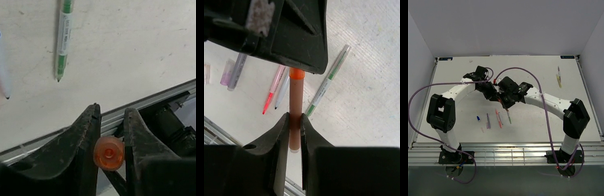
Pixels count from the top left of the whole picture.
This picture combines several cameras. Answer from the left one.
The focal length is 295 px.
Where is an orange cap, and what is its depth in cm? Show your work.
Location: (108, 154)
Edges: (109, 136), (109, 170)
Span in the image = 170 − 136 = 34 px
Real span ≈ 1.5 cm
Distance = focal length × real span ÷ span in the image = 295 × 1.5 ÷ 34 = 13.0 cm
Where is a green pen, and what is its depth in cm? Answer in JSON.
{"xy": [65, 17], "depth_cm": 22.4}
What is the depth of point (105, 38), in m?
0.296
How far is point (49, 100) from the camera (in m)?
0.323
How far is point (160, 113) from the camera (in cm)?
59.1
